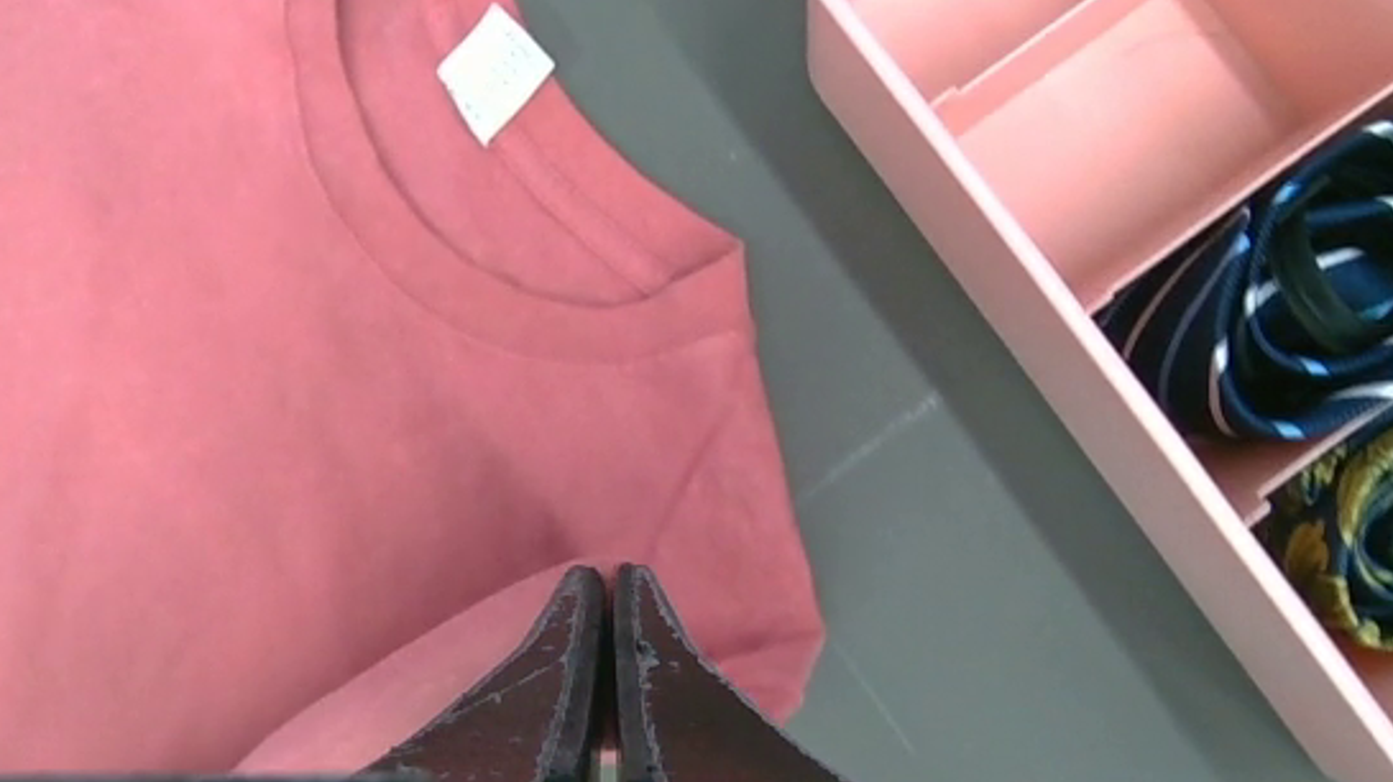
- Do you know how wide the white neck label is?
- approximately 3.0cm
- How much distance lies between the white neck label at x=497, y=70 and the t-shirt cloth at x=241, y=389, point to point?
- approximately 12.9cm
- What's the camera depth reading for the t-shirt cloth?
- approximately 31.9cm
